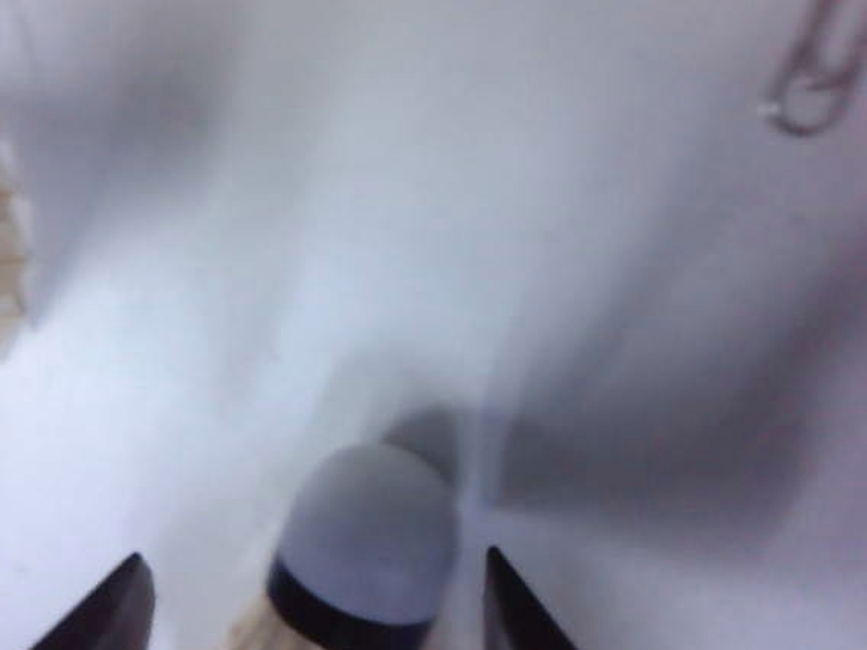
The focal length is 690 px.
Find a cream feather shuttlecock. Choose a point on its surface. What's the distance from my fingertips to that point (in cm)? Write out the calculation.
Where the fingertips would meet: at (322, 559), depth ≈ 9.6 cm
Cream feather shuttlecock: at (367, 550), depth ≈ 10.5 cm
Forward = object depth − fingertip depth = 10.5 − 9.6 = 0.9 cm
Right of the fingertips ≈ 0.6 cm
Down from the fingertips ≈ 0.2 cm
Distance = √(forward² + right² + down²) = √(0.9² + 0.6² + 0.2²) = 1.1 cm
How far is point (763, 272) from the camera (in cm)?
9.7
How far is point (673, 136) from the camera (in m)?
0.096
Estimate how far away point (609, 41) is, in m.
0.096
